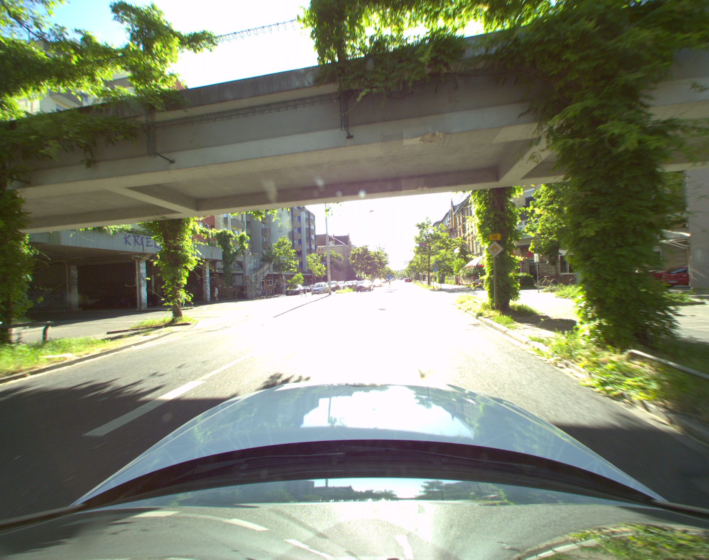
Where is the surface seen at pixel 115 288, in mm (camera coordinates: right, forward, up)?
(-30216, 32826, -1167)

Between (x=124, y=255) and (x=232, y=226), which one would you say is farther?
(x=232, y=226)

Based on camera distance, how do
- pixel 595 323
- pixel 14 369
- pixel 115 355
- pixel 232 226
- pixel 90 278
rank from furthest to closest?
pixel 232 226 → pixel 90 278 → pixel 115 355 → pixel 14 369 → pixel 595 323

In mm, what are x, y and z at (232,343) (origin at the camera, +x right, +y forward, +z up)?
(-3414, 7119, -1713)

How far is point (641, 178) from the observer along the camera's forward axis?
4328 millimetres

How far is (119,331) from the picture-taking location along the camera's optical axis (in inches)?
426

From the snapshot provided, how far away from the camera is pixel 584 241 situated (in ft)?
15.6

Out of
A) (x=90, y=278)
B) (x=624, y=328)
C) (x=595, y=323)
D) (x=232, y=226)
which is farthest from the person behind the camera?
(x=232, y=226)

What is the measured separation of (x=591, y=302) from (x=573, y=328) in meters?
0.55

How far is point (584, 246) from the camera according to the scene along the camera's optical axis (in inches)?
187

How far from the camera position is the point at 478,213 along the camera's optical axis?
10.4 metres

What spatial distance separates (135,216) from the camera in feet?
37.4

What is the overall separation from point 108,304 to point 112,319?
17670mm

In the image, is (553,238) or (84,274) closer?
(553,238)

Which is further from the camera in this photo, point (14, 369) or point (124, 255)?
point (124, 255)

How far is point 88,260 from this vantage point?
946 inches

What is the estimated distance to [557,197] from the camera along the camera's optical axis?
536 cm

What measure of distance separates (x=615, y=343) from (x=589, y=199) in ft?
8.08

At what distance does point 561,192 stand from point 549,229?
0.82 m

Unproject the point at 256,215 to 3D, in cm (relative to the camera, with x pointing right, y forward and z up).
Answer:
(-440, 1137, 266)

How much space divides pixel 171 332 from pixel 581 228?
472 inches

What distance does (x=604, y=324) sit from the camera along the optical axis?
455cm

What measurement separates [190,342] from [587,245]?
31.7ft
